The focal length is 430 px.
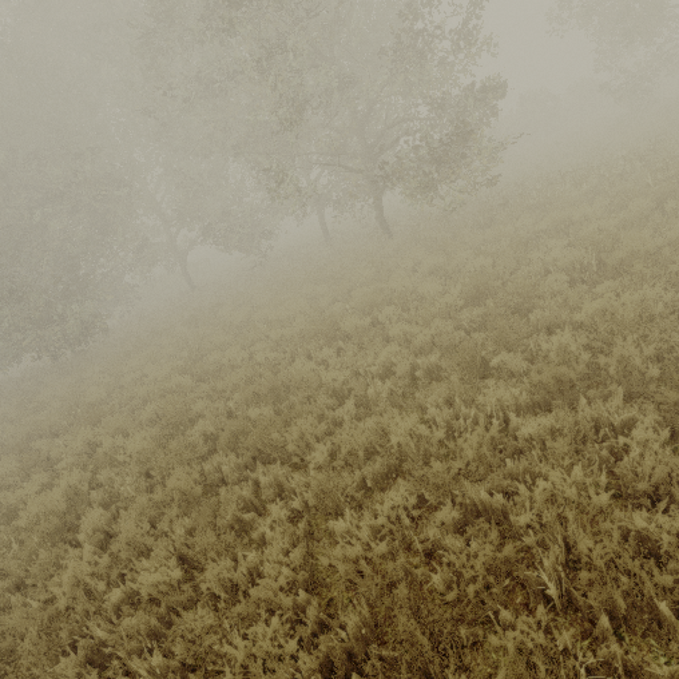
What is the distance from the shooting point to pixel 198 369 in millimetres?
9855

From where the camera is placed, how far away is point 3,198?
15.9 m

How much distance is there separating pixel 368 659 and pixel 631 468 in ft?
8.13

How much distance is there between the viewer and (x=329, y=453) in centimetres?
566

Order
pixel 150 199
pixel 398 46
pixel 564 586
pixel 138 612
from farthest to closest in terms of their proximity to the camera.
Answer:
1. pixel 150 199
2. pixel 398 46
3. pixel 138 612
4. pixel 564 586

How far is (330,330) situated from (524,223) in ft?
20.1

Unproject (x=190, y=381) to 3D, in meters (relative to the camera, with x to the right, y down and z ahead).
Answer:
(-3.37, 0.95, 9.60)

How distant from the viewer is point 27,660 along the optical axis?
12.7ft

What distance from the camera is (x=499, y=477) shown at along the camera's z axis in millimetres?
3858

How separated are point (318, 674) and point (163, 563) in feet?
7.08

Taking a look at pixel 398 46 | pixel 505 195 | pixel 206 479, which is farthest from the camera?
pixel 505 195

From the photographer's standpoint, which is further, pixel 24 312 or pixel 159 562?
pixel 24 312

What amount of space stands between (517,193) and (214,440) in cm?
1231

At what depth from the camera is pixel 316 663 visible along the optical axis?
9.68 feet

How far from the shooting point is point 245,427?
21.3 feet

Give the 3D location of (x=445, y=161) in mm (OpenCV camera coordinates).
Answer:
(3124, -5266, 12604)

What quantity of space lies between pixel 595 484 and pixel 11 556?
742 centimetres

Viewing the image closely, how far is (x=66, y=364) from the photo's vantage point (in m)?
18.1

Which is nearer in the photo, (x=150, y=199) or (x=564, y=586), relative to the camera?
(x=564, y=586)

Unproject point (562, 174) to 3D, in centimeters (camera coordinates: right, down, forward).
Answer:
(720, -536, 1392)

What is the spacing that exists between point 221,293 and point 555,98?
28.1m
